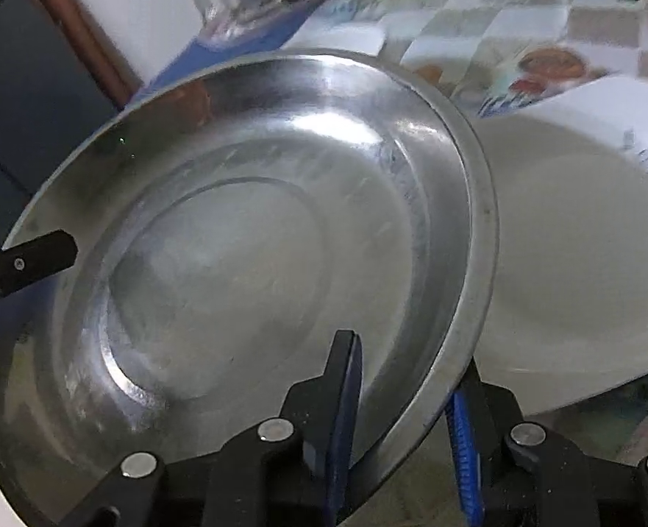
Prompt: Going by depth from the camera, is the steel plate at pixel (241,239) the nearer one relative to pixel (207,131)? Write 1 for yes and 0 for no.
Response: 1

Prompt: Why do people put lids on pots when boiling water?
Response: A lid traps heat so the water boils faster.

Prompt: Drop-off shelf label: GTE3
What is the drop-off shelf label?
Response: The drop-off shelf label is GTE3.

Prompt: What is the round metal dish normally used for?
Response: It is normally used for holding or serving food.

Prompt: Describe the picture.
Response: A shiny round metal dish is held near black gripper jaws, with a white plate and a patterned, checked surface behind it.

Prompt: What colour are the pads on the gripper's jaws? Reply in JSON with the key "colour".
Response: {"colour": "blue"}

